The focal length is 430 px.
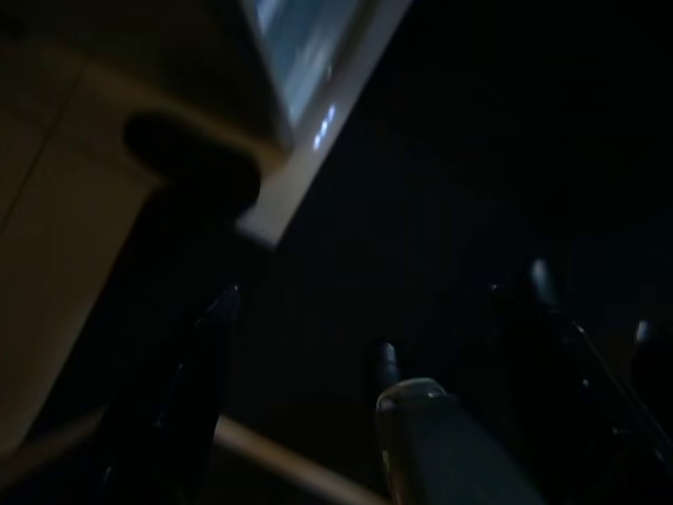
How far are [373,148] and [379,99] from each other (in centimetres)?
6.8

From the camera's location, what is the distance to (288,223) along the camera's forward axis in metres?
0.597

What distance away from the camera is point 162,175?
1.923 feet

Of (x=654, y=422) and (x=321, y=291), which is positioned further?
(x=321, y=291)

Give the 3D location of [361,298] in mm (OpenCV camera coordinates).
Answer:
(28, 68, 613)

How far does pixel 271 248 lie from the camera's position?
0.599 metres

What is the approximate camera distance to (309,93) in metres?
0.523

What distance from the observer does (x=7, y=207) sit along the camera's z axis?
0.598 m

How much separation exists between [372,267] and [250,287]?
0.175 m

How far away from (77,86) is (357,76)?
0.391 m

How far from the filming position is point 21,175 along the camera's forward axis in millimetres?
599

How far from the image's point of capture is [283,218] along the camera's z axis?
1.954 feet

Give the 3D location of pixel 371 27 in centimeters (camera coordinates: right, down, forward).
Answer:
(4.1, -30.2, 57.6)

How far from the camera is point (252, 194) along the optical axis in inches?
23.11

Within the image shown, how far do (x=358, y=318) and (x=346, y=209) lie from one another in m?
0.155

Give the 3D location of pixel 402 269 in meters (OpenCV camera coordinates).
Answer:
(0.088, 0.028, 0.623)

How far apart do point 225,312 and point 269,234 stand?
0.507 m

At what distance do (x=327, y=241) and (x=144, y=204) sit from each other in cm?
25.9

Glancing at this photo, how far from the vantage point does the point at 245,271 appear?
0.598 metres
